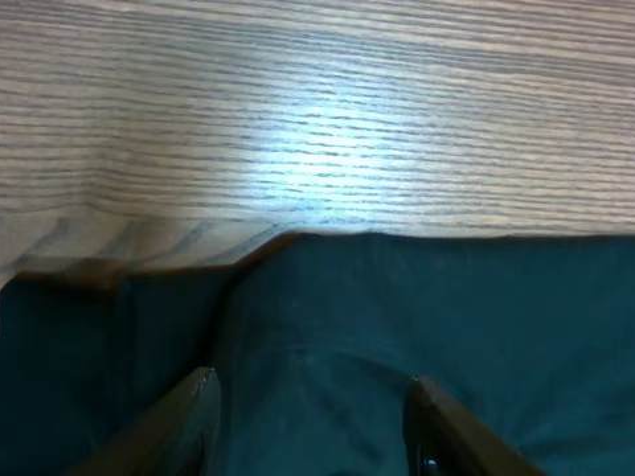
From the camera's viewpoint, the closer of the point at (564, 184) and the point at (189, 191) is the point at (189, 191).
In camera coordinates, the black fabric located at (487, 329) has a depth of 23 centimetres.
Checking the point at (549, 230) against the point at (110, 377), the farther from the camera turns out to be the point at (549, 230).
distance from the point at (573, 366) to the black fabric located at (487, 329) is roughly 6 centimetres
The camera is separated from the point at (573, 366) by 25 centimetres.
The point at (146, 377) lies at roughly 20 centimetres from the camera.
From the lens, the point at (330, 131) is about 21 centimetres away.
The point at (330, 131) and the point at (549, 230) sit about 13 centimetres from each other.
